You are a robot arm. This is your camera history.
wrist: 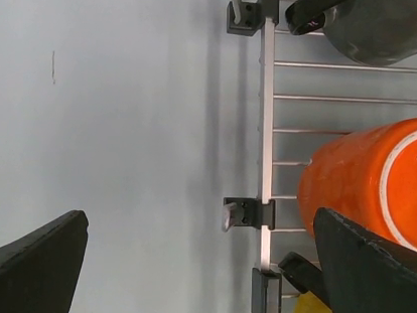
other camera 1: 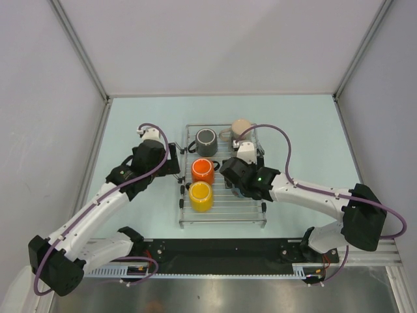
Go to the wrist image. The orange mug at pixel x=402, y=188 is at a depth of 20.0 centimetres.
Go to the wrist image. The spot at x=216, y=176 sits 31.2 centimetres from the camera.
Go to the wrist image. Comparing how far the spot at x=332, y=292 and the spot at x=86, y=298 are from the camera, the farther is the spot at x=86, y=298.
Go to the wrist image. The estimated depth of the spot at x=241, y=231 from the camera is 31.3 centimetres.
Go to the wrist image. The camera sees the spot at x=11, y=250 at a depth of 10.1 centimetres.
